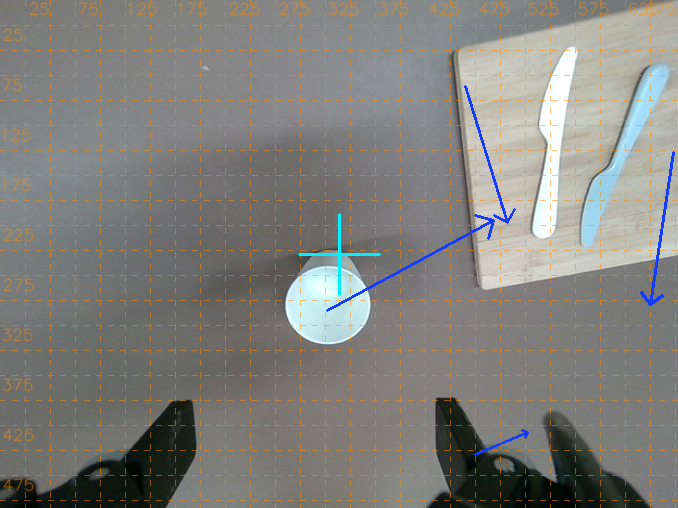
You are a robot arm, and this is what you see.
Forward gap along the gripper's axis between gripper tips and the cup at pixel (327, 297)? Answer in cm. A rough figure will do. The approach depth from the fingertips to the cup at pixel (327, 297) is about 28 cm.
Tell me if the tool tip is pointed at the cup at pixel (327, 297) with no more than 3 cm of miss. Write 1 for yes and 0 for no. 1
